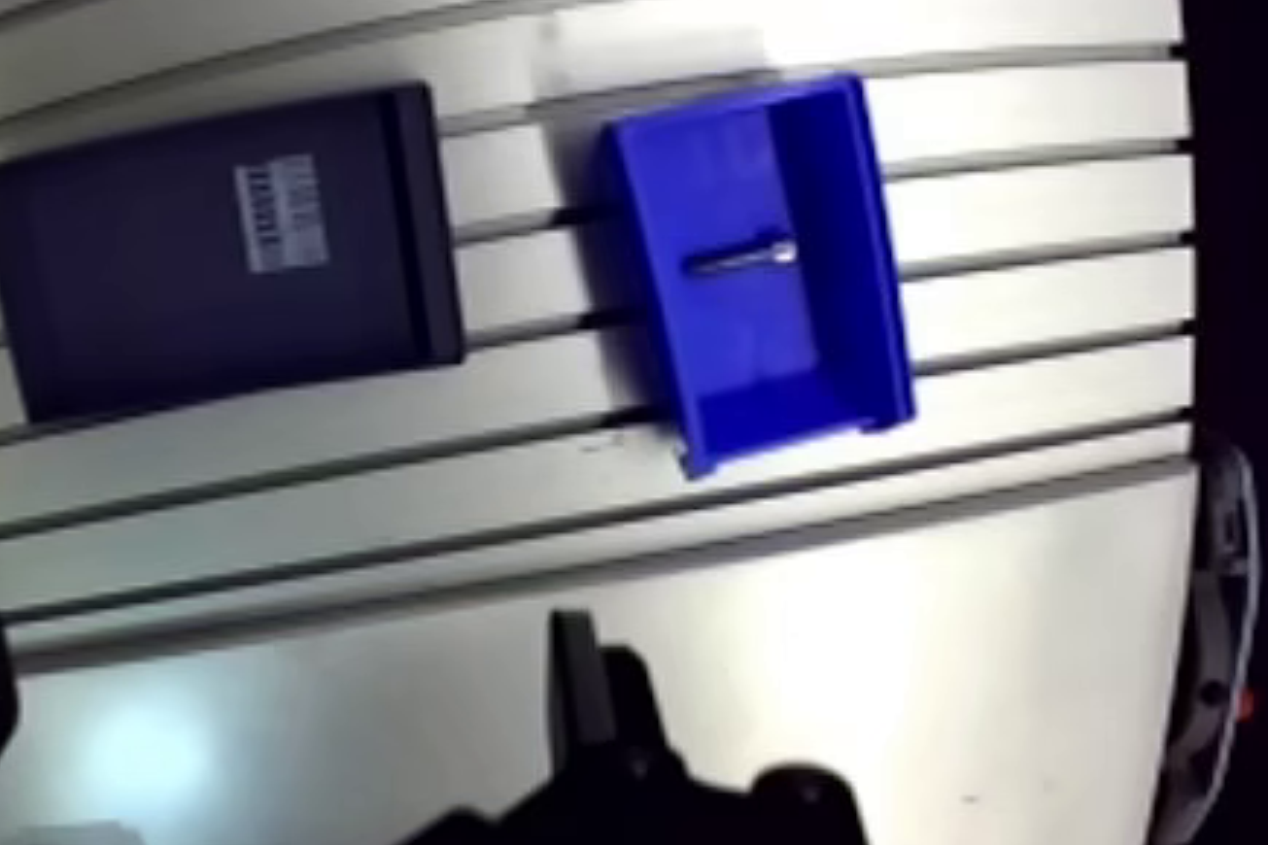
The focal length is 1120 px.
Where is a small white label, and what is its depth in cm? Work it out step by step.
Position in the image: (284, 228)
Edges: (243, 219), (318, 208)
Apparent size = √((318 − 243)² + (219 − 208)²) = 76 px
Real size ≈ 3.5 cm
Distance from the camera = focal length × real size ÷ apparent size = 1120 × 3.5 ÷ 76 = 51.6 cm
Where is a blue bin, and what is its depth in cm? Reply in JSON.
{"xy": [744, 167], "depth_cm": 48.2}
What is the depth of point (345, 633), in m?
0.566
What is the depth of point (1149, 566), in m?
0.548
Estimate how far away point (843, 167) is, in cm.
43.5
